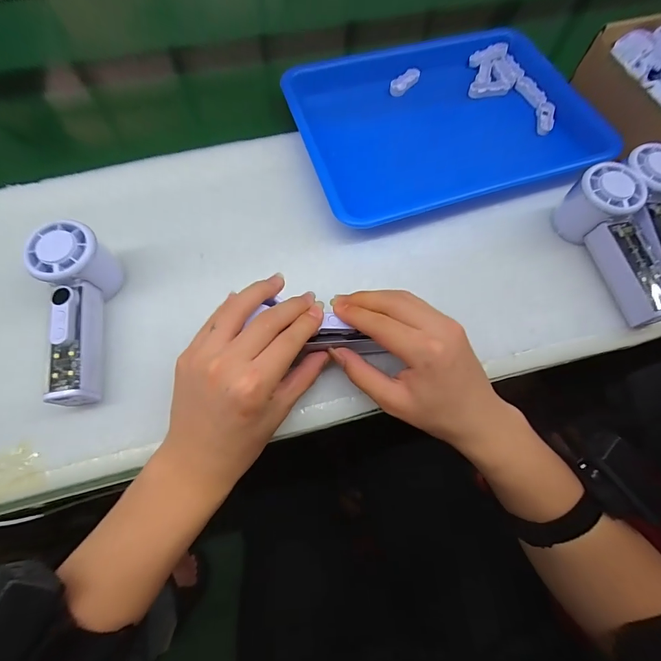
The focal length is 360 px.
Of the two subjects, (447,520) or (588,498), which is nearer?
(588,498)

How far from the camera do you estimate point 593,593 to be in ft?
0.906

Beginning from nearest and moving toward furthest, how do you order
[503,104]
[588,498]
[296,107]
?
[588,498], [296,107], [503,104]

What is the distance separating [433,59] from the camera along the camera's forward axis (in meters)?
0.482

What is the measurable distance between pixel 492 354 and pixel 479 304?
52 millimetres

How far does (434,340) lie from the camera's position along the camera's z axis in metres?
0.252

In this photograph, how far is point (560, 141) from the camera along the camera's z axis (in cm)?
42.7

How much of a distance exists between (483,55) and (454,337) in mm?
456

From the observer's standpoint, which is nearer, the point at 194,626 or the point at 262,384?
the point at 262,384

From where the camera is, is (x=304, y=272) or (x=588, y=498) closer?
(x=588, y=498)

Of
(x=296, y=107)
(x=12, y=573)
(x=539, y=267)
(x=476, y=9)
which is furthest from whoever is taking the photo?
(x=476, y=9)

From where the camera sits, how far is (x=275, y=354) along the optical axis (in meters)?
0.246

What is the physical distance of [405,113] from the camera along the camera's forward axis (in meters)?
0.461

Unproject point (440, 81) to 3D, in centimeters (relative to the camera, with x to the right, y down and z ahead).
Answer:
(14.6, -32.9, 47.6)

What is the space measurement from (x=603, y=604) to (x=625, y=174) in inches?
14.61

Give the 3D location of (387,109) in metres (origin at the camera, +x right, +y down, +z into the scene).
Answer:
(0.072, -0.282, 0.460)

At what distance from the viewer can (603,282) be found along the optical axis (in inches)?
14.08

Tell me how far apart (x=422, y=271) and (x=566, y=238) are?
0.168 m

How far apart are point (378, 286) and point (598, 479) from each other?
239 mm

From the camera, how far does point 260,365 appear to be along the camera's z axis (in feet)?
0.782

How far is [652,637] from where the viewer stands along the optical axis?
0.256 metres

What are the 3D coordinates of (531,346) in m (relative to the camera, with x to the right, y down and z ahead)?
(0.186, 0.015, 0.334)

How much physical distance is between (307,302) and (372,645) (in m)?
0.367
